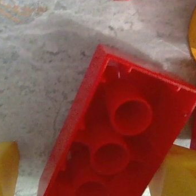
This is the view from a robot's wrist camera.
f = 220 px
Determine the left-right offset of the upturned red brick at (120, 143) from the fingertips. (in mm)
Right by 12 mm.

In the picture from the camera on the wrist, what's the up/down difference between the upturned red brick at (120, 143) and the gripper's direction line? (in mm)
Up by 21 mm.

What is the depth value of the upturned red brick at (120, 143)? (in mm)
69 mm.

